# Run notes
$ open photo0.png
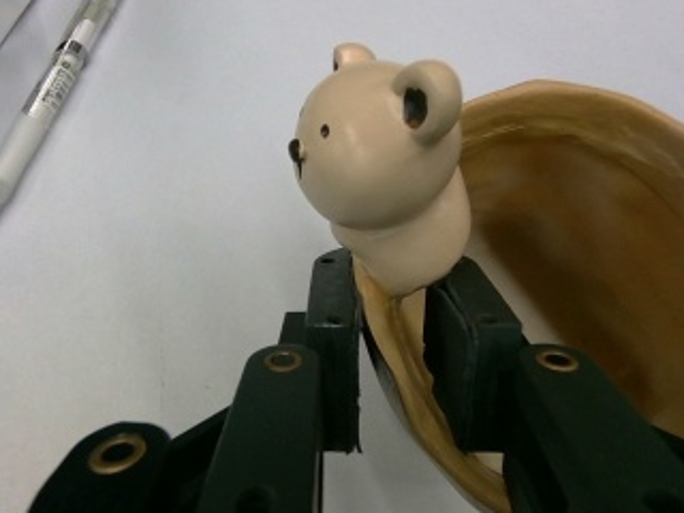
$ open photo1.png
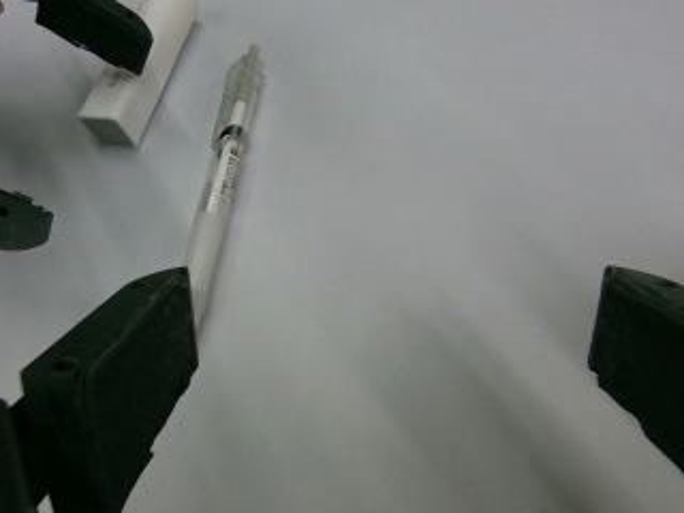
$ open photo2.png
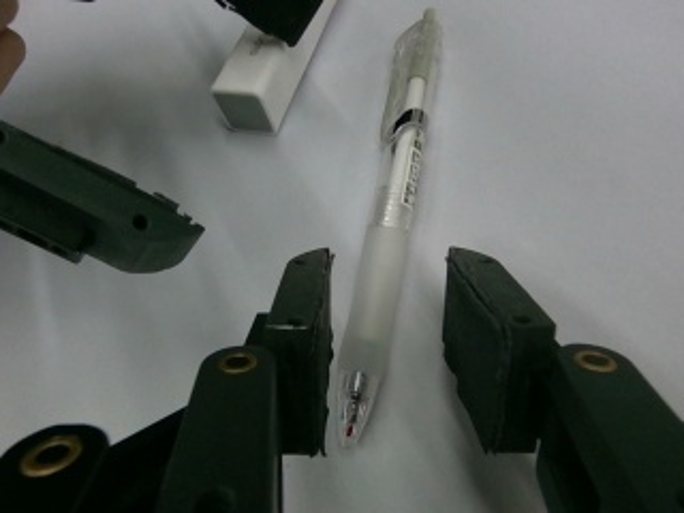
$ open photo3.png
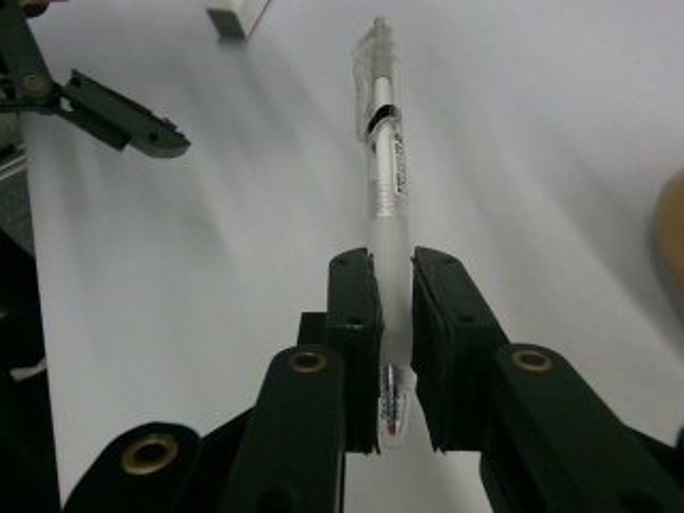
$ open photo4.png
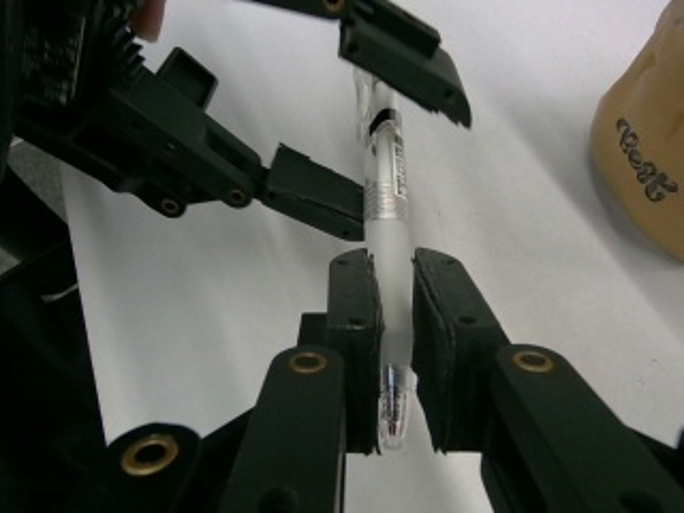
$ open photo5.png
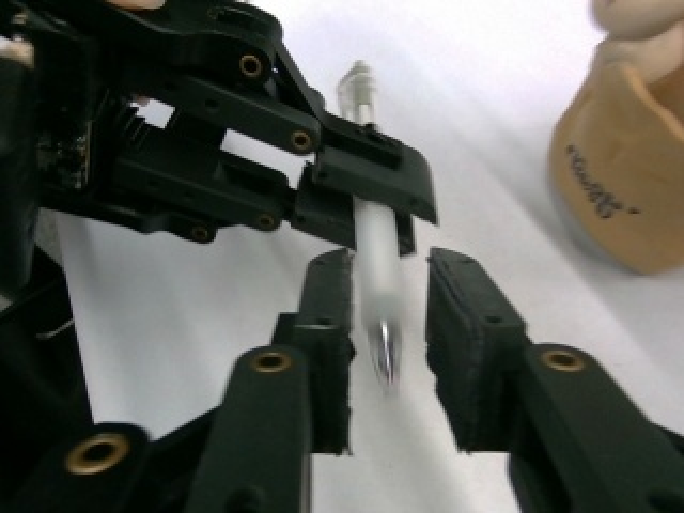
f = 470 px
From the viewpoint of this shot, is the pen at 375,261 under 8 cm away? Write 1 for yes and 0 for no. 0
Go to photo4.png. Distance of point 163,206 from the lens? 15.1 cm
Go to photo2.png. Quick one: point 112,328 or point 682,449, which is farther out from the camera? point 112,328
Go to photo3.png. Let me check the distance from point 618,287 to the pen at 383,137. 10.5 cm
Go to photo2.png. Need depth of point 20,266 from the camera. 15.7 cm
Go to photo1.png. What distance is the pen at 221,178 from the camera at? 18.1 cm
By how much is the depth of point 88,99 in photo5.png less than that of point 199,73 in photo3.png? 14.1 cm
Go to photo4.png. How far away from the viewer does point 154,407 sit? 19.4 cm
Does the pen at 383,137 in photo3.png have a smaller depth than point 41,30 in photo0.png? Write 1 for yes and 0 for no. 1
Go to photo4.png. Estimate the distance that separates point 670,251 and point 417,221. 9.5 cm
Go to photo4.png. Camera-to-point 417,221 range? 20.2 cm
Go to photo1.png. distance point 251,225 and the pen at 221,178 2.2 cm
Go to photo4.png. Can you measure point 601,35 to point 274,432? 24.5 cm
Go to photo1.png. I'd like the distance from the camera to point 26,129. 22.5 cm
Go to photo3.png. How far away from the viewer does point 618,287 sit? 16.2 cm
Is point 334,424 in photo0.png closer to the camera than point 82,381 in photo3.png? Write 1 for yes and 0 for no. 1
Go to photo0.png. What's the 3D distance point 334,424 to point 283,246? 10.5 cm
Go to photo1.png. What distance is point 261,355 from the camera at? 15.4 cm
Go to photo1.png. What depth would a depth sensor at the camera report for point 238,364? 15.3 cm
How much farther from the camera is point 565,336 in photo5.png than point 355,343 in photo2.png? 6.7 cm
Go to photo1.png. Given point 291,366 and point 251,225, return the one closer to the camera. point 291,366
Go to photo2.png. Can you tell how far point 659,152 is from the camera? 12.7 cm
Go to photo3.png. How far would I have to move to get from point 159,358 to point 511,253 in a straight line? 14.4 cm
